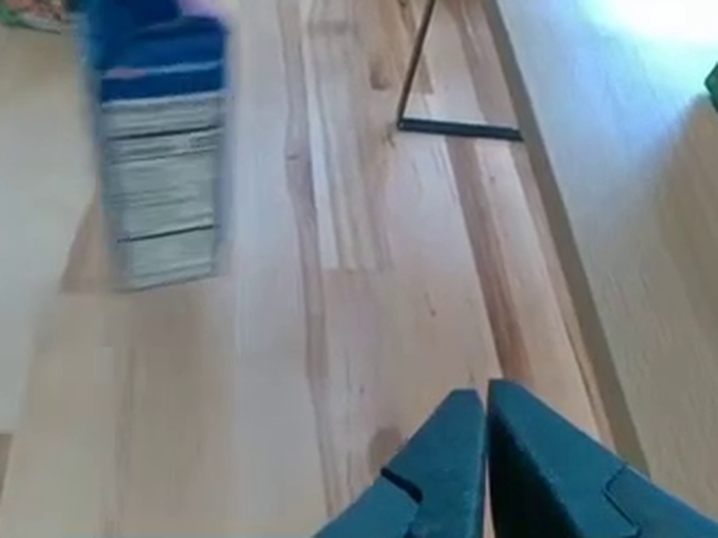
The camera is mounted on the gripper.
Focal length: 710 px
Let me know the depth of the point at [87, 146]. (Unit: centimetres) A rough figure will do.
The camera is 40cm from the point at [87, 146].
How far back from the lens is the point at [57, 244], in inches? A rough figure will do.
14in or so.
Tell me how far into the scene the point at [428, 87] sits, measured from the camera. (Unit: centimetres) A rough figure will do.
Close to 49cm.
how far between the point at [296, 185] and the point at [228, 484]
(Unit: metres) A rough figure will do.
Estimated: 0.18m.
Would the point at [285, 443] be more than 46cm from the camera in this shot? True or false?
false
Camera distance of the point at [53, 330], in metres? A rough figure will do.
I'd say 0.33m.
